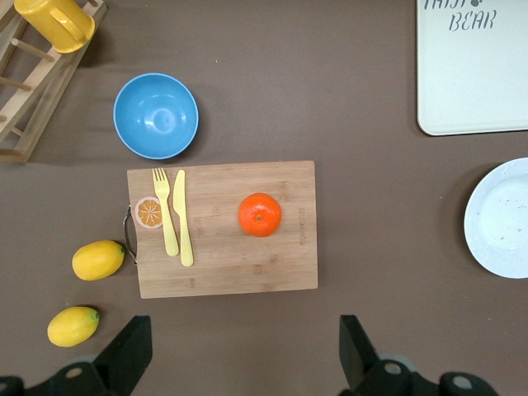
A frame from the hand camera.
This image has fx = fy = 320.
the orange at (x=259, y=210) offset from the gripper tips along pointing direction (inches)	13.9
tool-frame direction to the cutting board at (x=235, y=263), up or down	down
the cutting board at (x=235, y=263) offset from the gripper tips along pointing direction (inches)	16.3
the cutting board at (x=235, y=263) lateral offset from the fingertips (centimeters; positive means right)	-4.7
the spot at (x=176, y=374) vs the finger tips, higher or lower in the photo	lower
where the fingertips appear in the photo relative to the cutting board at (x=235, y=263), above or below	below
